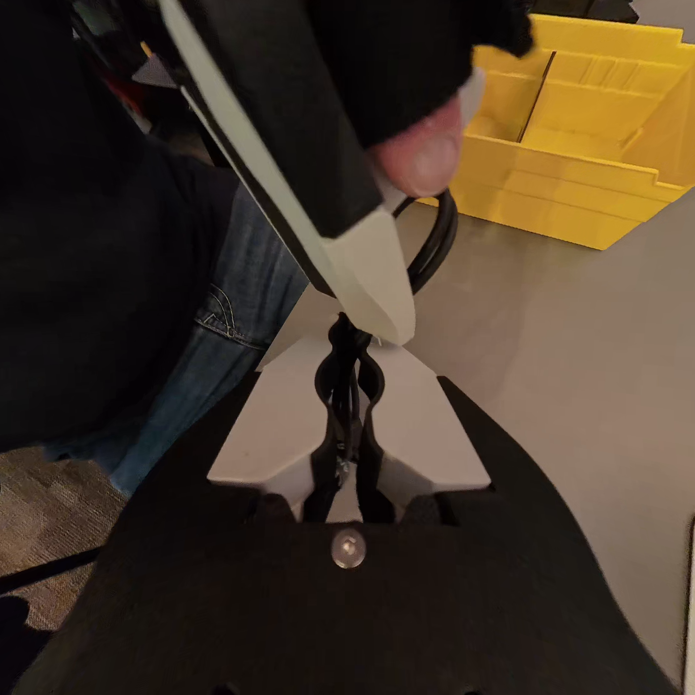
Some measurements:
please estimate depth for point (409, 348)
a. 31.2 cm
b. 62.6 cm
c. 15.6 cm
a
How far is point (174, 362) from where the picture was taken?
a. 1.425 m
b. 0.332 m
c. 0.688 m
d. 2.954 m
b
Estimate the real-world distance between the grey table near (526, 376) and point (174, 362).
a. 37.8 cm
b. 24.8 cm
a
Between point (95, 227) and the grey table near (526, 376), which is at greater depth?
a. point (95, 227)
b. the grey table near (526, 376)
b
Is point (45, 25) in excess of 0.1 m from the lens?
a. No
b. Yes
b
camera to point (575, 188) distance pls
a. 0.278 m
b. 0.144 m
a
